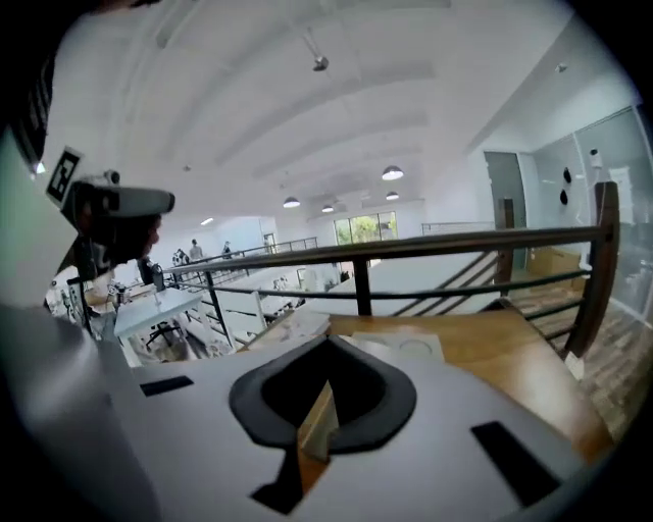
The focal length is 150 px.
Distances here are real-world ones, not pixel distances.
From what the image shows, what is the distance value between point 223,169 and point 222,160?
538 millimetres

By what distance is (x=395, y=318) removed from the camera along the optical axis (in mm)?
543

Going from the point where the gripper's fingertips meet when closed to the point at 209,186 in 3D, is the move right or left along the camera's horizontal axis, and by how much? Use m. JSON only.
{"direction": "left", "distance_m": 3.935}

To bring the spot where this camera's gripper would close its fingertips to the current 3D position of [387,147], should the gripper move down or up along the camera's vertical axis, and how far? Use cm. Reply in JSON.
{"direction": "up", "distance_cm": 375.8}

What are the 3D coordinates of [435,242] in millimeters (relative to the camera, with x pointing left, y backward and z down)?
(-402, -495, -70)

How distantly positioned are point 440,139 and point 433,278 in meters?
3.566

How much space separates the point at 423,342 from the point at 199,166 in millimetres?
6009

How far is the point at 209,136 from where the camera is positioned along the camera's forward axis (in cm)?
246.2

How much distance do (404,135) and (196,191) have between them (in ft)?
22.037

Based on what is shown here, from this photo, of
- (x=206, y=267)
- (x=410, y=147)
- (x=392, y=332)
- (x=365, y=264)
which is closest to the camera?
(x=392, y=332)

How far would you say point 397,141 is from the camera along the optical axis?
148.60 inches

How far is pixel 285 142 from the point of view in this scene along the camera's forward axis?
3.559m

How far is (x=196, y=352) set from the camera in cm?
146.9

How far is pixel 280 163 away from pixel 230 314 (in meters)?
5.232

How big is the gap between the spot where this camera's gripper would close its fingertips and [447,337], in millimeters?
494

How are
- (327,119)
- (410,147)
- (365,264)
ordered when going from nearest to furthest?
(365,264) → (327,119) → (410,147)

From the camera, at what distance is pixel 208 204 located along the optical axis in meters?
4.317

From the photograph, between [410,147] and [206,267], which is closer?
[206,267]

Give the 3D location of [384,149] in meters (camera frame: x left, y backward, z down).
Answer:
(-1.913, -4.228, -3.693)

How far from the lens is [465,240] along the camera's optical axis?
44.4cm

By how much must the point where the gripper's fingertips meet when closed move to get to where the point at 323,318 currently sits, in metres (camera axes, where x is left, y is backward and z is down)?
(0.001, -0.459, 0.167)

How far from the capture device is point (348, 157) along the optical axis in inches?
183.51

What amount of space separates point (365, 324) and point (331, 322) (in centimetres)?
14.0

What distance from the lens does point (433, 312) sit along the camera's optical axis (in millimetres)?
1868

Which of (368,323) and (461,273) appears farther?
(461,273)

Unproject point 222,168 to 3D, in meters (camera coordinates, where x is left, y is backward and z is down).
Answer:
(3.341, -3.981, -3.002)

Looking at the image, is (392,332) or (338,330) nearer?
(392,332)
